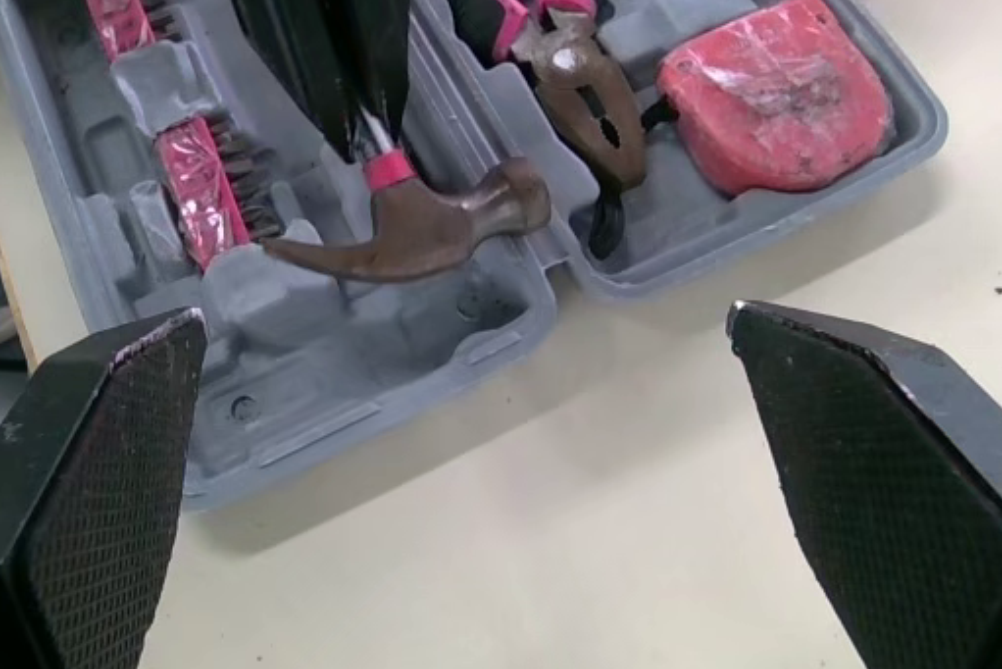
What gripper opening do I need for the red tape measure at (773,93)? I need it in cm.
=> 5.8 cm.
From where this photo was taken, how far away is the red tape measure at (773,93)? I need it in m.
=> 0.222 m.
